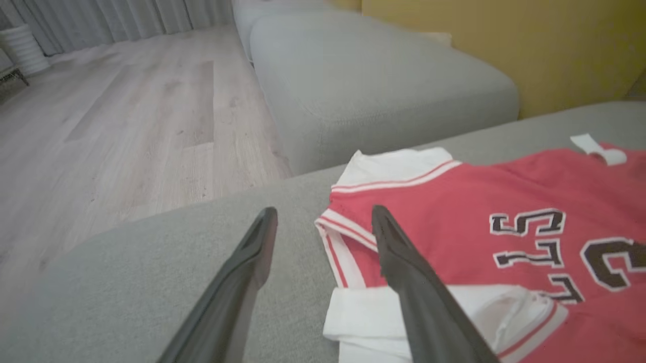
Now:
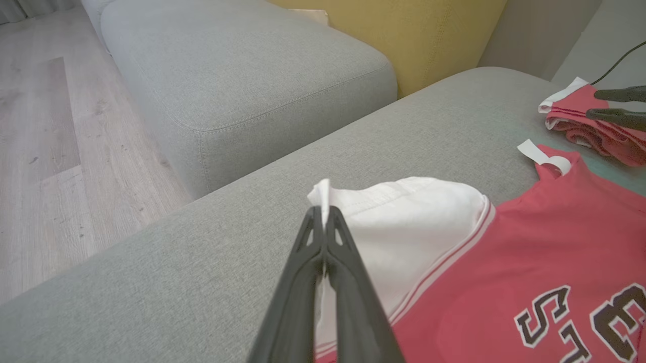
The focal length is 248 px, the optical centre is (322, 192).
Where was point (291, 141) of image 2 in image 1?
[400, 144]
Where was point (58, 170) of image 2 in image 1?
[196, 143]
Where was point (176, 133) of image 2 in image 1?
[304, 120]
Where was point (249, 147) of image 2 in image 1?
[362, 142]
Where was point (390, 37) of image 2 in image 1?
[519, 60]
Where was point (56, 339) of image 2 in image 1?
[212, 237]
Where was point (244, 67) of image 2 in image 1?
[370, 74]
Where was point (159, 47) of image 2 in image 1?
[299, 53]
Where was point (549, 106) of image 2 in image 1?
out of view
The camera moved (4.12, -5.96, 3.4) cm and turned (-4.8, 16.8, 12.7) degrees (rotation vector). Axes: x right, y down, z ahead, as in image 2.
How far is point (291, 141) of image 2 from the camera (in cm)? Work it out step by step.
In image 1: (400, 144)
Lens distortion: small
With the camera's turn undone = (400, 144) rotated by (4.8, -16.8, -12.7) degrees = (312, 117)
Disparity in y = 117 - 141 = -24 px
Pixels from centre = 117 - 192 = -75 px
Depth = (focal length * move down - pixels from centre * move ahead) / disparity = (248 * (-5.96) - (-75) * 3.4) / (-24) = (-1478.08 - (-255)) / (-24) = -1223.08 / (-24) = 51.0 cm
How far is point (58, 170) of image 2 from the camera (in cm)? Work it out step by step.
In image 1: (196, 143)
Lens distortion: too large to triangulate
Depth ~ 80.2 cm
